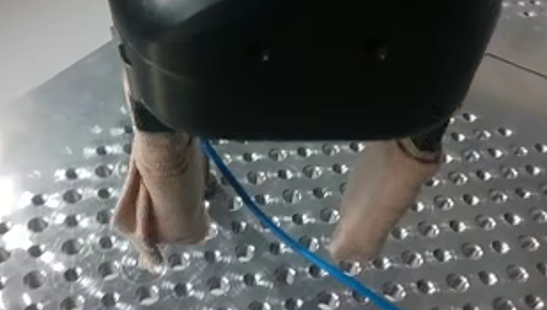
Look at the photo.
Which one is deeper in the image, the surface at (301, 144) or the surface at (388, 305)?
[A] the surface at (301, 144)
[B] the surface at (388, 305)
[A] the surface at (301, 144)
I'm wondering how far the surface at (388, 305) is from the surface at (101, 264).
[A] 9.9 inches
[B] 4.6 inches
[B] 4.6 inches
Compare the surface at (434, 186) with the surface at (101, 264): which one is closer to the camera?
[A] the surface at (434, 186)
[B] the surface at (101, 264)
[B] the surface at (101, 264)
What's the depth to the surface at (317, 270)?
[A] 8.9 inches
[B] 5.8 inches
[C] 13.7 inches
[A] 8.9 inches
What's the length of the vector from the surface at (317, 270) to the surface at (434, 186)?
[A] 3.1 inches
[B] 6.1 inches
[A] 3.1 inches
